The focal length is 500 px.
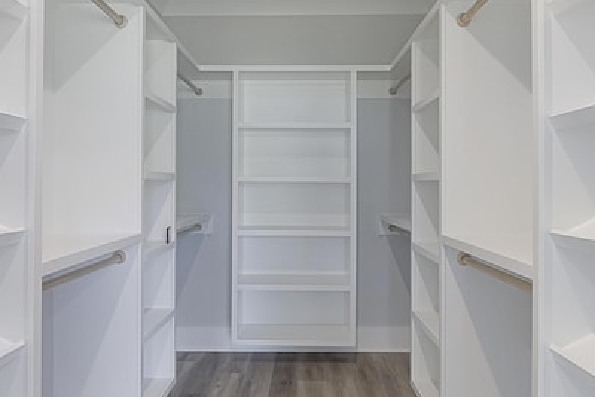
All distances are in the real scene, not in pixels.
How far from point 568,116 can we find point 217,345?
8.89ft

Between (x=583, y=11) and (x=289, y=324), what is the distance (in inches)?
99.1

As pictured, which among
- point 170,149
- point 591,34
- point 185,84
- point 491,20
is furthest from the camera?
point 185,84

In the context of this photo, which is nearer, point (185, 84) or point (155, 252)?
point (155, 252)

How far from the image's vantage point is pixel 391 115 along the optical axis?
10.6 ft

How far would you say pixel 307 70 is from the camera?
2870 mm

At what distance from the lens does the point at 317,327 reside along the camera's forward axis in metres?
3.11

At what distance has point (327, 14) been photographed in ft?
10.5

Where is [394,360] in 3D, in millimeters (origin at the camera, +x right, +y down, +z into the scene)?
(602, 1000, 3099)

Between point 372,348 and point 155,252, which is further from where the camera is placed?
point 372,348

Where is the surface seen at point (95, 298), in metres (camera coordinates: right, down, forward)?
(-0.77, 0.38, 1.89)

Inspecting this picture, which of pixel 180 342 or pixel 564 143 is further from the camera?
pixel 180 342

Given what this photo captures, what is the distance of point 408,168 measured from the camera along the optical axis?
3.23 meters

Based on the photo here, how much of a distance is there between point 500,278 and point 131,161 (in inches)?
53.6

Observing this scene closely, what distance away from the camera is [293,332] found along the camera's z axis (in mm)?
3023

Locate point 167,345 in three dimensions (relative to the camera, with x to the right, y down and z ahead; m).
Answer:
(-0.61, 0.69, 2.35)

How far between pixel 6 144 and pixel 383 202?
8.09 ft

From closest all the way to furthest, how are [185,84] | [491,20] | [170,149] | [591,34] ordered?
[591,34] < [491,20] < [170,149] < [185,84]

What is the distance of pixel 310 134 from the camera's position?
318 cm

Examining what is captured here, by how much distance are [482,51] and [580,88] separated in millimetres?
857

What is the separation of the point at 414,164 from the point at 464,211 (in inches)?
20.4

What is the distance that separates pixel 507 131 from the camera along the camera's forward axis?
6.28 feet

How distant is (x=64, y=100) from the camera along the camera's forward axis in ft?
6.23
